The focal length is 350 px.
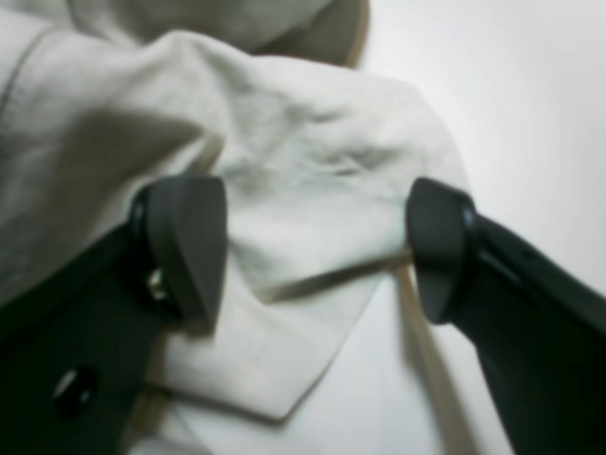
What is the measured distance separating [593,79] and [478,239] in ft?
0.397

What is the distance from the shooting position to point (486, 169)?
13.1cm

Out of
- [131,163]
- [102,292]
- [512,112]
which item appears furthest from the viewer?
[512,112]

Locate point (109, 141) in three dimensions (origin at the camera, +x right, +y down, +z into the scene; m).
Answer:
(-0.057, -0.025, 0.105)

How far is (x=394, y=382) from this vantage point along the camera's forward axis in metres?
0.116

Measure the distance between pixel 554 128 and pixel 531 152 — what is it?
0.014m

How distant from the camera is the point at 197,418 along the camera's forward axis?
4.55 inches

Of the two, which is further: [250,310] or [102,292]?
[250,310]

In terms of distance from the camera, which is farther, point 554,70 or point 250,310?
point 554,70

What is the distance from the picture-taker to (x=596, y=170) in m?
0.128

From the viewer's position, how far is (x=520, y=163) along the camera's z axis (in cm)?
13.1

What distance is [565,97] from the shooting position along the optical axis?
5.31 inches

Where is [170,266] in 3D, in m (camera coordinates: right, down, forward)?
(-0.030, 0.009, 0.079)

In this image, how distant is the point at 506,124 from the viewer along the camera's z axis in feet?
0.440

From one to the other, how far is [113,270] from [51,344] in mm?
17

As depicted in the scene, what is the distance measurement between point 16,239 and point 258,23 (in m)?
0.115

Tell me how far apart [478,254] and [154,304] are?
0.075 meters

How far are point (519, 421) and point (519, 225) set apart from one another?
3.19 inches

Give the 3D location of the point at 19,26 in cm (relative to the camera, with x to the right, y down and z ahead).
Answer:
(-7.4, -5.2, 9.2)

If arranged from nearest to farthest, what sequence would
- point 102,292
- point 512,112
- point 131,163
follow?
point 102,292
point 131,163
point 512,112

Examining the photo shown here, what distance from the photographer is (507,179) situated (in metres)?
0.130

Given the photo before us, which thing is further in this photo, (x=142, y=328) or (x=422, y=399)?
(x=422, y=399)

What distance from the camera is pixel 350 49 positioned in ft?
0.487
